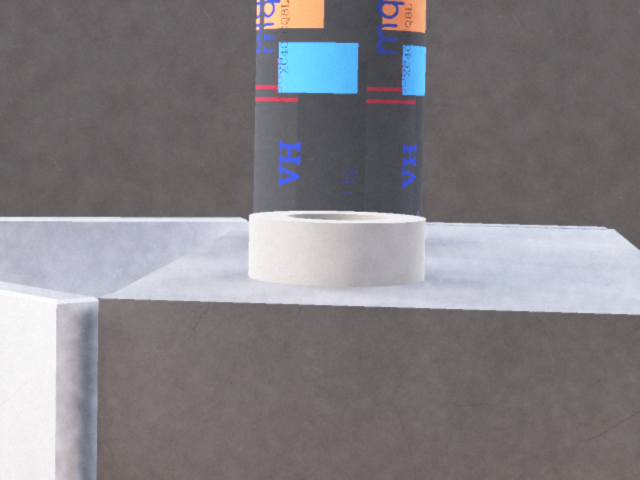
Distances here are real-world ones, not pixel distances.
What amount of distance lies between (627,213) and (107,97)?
116.2cm

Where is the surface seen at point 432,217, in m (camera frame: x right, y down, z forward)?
(0.244, -0.049, 3.659)

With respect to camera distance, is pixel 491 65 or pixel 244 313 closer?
pixel 244 313

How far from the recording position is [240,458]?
456mm

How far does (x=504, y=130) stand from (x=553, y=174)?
141mm

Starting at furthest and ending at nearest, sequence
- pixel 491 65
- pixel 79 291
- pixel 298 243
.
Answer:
pixel 491 65 → pixel 79 291 → pixel 298 243

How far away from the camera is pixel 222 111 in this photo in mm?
3692

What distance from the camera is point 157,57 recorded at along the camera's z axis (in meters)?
3.699

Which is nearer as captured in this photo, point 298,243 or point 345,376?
point 345,376

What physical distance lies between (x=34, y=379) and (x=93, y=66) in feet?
10.852

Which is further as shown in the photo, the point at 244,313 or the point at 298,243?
the point at 298,243

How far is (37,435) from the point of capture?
1.518ft

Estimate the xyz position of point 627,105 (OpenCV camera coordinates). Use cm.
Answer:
(65.6, -28.7, 359.4)

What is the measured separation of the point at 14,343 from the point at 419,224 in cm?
12.9

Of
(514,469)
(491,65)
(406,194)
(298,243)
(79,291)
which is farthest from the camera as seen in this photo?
(491,65)

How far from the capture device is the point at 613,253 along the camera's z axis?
2.096 feet

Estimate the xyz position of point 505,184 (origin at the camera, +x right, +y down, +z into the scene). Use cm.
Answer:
(40.0, -12.0, 363.6)

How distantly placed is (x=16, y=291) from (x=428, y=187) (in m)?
3.201

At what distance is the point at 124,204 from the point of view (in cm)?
373.3

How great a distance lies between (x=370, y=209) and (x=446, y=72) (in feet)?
9.890

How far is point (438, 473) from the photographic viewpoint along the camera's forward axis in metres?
0.452

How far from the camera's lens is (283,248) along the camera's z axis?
50.7 cm

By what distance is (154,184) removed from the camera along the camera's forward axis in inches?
146.52
